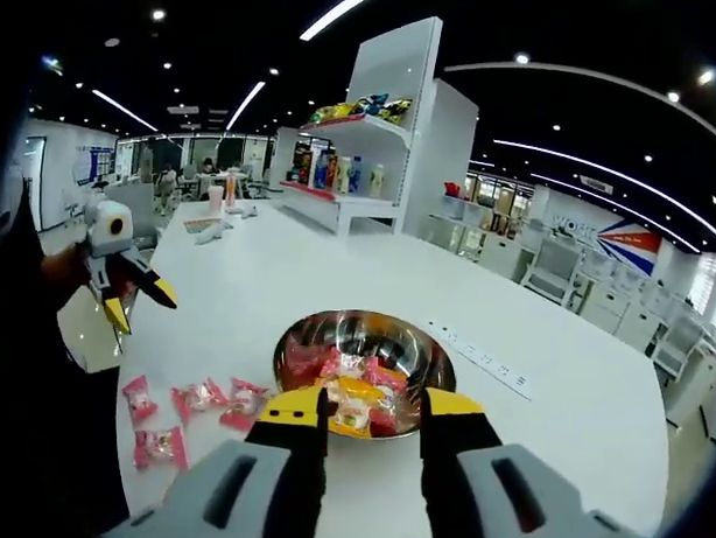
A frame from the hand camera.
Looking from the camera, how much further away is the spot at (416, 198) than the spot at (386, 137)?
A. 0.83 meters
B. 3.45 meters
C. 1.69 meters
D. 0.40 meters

C.

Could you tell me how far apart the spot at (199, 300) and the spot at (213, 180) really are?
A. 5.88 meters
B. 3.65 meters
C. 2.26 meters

A.

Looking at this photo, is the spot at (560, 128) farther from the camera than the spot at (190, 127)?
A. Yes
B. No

B.

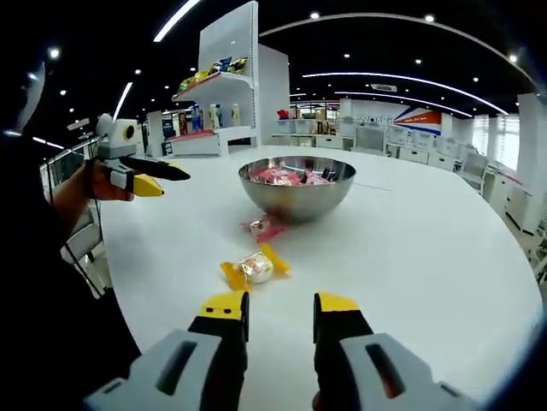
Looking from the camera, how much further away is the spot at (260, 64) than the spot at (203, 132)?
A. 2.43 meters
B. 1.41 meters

B.

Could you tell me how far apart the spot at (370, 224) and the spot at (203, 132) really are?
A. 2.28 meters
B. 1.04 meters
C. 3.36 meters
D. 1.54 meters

B.

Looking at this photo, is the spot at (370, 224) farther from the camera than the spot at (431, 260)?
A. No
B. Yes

B.

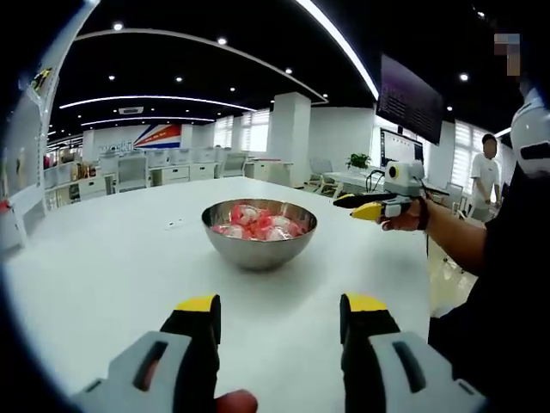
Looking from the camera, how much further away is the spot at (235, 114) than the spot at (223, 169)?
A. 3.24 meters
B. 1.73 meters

A.

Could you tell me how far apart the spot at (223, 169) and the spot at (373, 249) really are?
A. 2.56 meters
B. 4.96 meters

A.

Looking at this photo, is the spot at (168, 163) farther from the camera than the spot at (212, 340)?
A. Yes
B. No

A.

